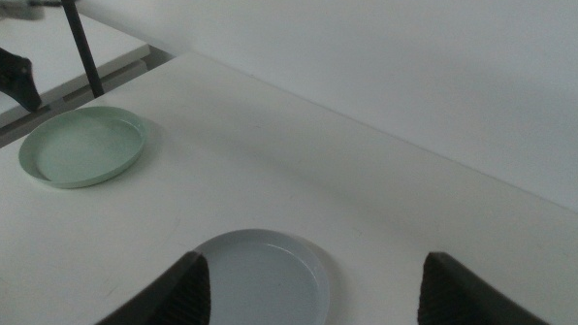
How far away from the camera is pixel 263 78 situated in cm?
85.7

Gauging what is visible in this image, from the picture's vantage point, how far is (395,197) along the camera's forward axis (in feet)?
2.044

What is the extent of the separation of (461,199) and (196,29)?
613mm

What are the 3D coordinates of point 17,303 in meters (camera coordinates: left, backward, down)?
(0.313, -0.512, 0.163)

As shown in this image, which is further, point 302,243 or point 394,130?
point 394,130

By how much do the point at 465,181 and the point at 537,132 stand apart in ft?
0.383

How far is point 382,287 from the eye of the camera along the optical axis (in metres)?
0.519

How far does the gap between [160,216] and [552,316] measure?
49.4cm

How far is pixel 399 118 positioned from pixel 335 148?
0.117 meters

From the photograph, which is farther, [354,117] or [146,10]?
[146,10]

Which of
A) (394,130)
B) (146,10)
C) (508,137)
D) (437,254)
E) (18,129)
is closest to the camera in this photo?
(437,254)

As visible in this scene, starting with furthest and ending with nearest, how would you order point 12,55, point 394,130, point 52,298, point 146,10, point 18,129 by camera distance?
1. point 146,10
2. point 18,129
3. point 394,130
4. point 12,55
5. point 52,298

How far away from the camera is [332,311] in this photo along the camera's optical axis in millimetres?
497

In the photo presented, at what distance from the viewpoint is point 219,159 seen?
2.241 ft

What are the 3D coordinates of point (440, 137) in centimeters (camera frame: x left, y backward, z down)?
(-23.6, -68.1, -3.9)

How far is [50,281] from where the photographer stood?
0.532 metres

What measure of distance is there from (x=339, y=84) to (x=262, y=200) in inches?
10.14

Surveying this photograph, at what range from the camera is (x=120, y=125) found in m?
0.748

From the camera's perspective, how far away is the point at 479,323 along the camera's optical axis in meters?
0.086

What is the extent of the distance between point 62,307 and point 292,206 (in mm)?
302

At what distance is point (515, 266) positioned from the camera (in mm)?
537

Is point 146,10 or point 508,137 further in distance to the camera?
point 146,10

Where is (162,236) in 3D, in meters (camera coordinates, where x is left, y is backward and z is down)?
(0.166, -0.579, 0.097)
